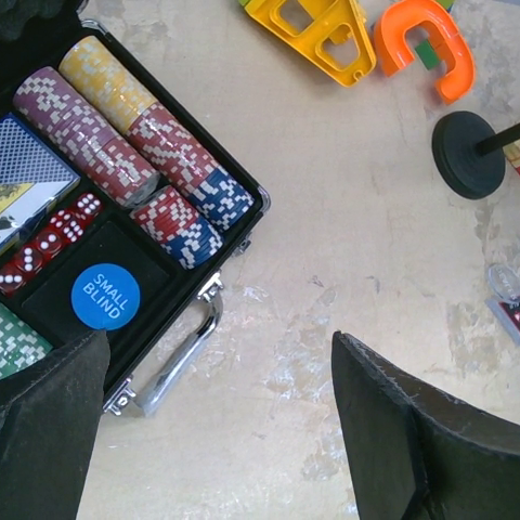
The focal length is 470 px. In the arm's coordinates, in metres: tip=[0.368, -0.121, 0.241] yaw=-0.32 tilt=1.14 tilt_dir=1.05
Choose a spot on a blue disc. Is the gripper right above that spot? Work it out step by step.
Blue disc: pixel (104, 289)
Where the gripper would land: (109, 364)
Offset right in the picture ≈ -0.009 m
Offset up in the picture ≈ 0.054 m
Picture right, in the arm's axes = (cos(yaw), sin(yaw)) = (cos(-0.32), sin(-0.32)) = (0.949, -0.315)
Picture up, in the arm's axes = (-sin(yaw), cos(yaw)) = (0.315, 0.949)
Move = offset right × picture right + offset up × picture up = -0.009 × (0.949, -0.315) + 0.054 × (0.315, 0.949) = (0.008, 0.054) m
Goal = tip + move = (0.368, -0.121) + (0.008, 0.054) = (0.376, -0.067) m
Length of the move = √(0.008² + 0.054²) = 0.055 m
Lined up (within 0.02 m)? 0.055 ≥ 0.02, so no
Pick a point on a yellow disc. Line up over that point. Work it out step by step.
Yellow disc: pixel (92, 69)
Where the gripper would land: (109, 364)
Offset right in the picture ≈ -0.036 m
Offset up in the picture ≈ 0.208 m
Picture right, in the arm's axes = (cos(yaw), sin(yaw)) = (cos(-0.32), sin(-0.32)) = (0.949, -0.315)
Picture up, in the arm's axes = (-sin(yaw), cos(yaw)) = (0.315, 0.949)
Move = offset right × picture right + offset up × picture up = -0.036 × (0.949, -0.315) + 0.208 × (0.315, 0.949) = (0.031, 0.209) m
Goal = tip + move = (0.368, -0.121) + (0.031, 0.209) = (0.399, 0.088) m
Length of the move = √(0.031² + 0.209²) = 0.211 m
Lined up already (within 0.02 m)? 0.211 ≥ 0.02, so no
